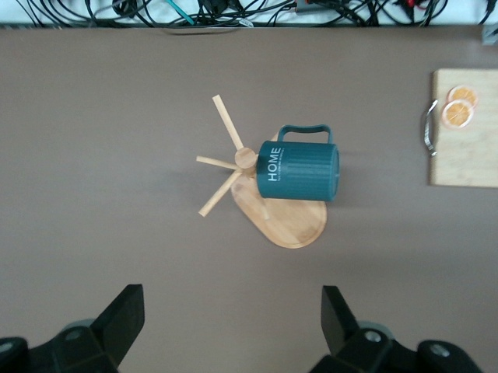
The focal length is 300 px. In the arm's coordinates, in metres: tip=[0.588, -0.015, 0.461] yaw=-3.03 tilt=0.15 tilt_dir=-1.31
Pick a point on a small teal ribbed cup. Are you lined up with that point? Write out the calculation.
Small teal ribbed cup: at (292, 170)
Spot straight below the gripper: (252, 232)
Gap right in the image ≈ 0.059 m
Gap up in the image ≈ 0.098 m
Image right, in the arm's axes = (cos(yaw), sin(yaw)) = (cos(-3.03), sin(-3.03)) = (-0.994, -0.111)
Image up, in the arm's axes = (-sin(yaw), cos(yaw)) = (0.111, -0.994)
Move = gap right × image right + gap up × image up = 0.059 × (-0.994, -0.111) + 0.098 × (0.111, -0.994) = (-0.048, -0.104) m
Target = tip + move = (0.588, -0.015) + (-0.048, -0.104) = (0.540, -0.119) m
Length of the move = √((-0.048)² + (-0.104)²) = 0.115 m
Lined up (within 0.02 m)? 0.115 ≥ 0.02, so no
